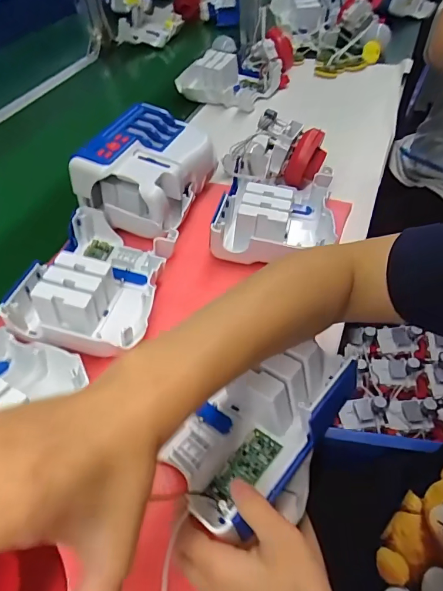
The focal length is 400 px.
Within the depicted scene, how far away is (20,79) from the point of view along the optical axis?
4.509 feet

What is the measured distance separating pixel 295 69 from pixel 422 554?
0.922 m

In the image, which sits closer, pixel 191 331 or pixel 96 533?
pixel 96 533

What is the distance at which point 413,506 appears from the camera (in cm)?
35.7

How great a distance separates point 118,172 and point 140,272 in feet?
0.420

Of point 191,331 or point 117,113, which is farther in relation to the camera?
point 117,113

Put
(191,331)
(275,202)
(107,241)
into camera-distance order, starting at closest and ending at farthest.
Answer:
(191,331), (275,202), (107,241)

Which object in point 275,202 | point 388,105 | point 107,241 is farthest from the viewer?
point 388,105

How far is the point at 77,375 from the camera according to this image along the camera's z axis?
37.6 centimetres

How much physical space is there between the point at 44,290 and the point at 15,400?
116 mm

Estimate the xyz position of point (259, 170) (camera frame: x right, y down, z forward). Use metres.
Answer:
(0.057, -0.188, 0.606)

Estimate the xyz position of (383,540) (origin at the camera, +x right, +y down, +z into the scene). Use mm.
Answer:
(151, 228, 375)

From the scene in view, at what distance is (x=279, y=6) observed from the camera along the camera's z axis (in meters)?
0.956

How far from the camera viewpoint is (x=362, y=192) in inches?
41.19

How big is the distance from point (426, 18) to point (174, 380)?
1.294m

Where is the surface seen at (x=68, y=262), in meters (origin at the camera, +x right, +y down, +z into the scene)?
(-0.165, -0.035, 0.434)

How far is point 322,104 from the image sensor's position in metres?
0.889

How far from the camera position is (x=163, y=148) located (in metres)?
0.553

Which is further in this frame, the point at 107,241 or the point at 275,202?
the point at 107,241

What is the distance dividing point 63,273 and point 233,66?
25.76 inches

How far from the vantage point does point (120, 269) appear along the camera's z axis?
0.495 meters

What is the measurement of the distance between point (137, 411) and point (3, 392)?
22.1 centimetres

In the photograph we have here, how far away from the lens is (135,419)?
176mm
